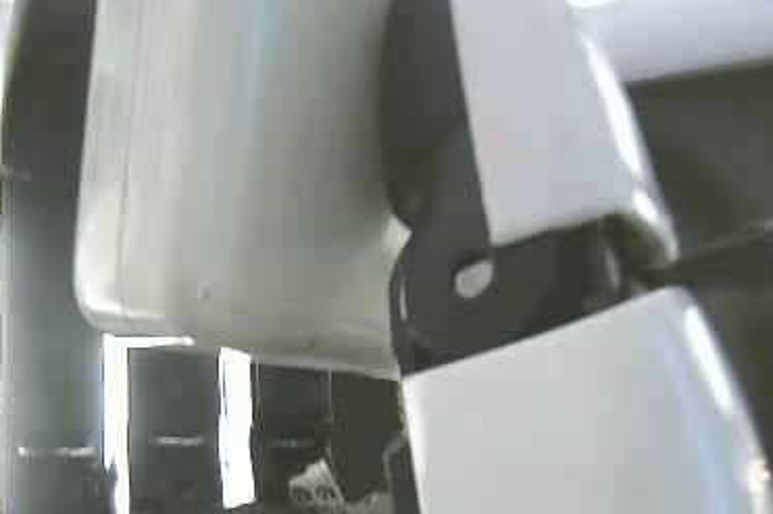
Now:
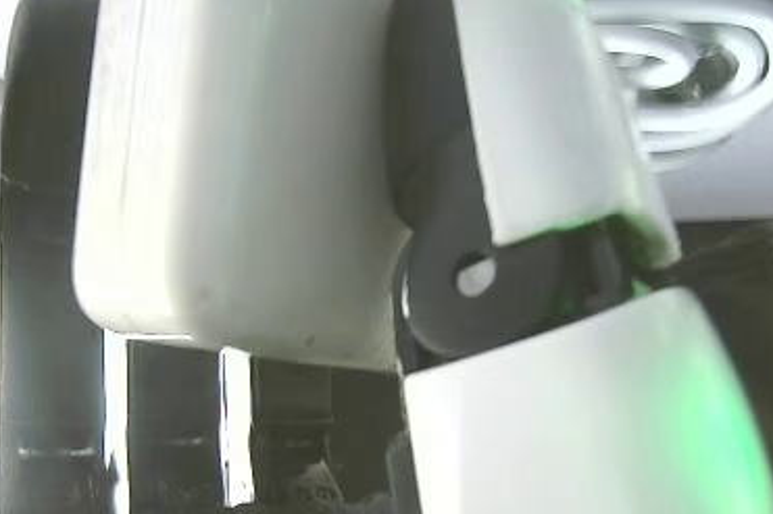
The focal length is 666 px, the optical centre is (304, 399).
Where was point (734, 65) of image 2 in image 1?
out of view
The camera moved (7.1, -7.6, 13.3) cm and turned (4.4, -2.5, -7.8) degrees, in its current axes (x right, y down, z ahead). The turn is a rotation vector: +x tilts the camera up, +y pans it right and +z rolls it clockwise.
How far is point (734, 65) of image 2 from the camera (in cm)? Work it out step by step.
Same point in image 1: out of view, so can't triangulate
Depth ≈ 19.0 cm
